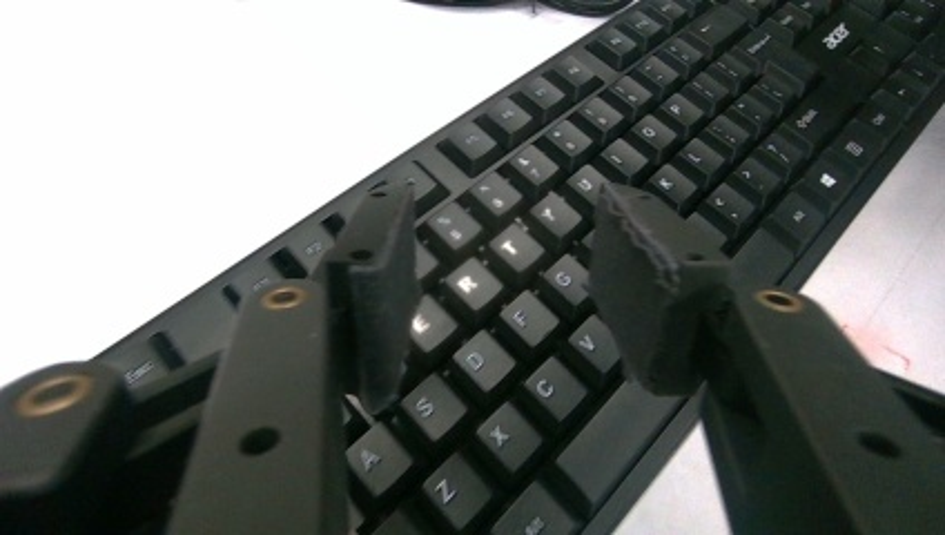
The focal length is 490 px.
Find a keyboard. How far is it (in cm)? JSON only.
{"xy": [743, 105], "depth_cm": 19.2}
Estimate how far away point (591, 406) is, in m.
0.138
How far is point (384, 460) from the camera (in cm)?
12.2
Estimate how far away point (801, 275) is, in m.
0.165
